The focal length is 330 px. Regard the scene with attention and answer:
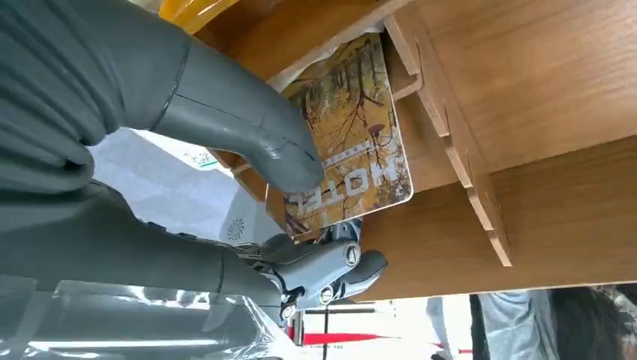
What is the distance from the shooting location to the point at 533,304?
0.646 metres

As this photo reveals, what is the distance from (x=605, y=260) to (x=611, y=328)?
666 millimetres

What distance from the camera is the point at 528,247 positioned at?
18.1cm

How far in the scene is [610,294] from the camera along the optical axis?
641 mm

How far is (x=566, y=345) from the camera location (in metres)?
0.622

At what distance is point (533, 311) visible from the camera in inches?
25.31

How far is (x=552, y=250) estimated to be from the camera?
0.173 meters

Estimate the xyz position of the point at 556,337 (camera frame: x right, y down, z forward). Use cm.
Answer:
(46.4, 30.5, 62.9)

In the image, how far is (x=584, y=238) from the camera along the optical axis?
16.8 cm

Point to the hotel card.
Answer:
(351, 150)

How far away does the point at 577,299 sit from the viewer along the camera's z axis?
2.113ft

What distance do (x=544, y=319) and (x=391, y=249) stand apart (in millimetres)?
614

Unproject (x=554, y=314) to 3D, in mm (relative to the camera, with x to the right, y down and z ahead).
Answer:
(470, 265, 642)
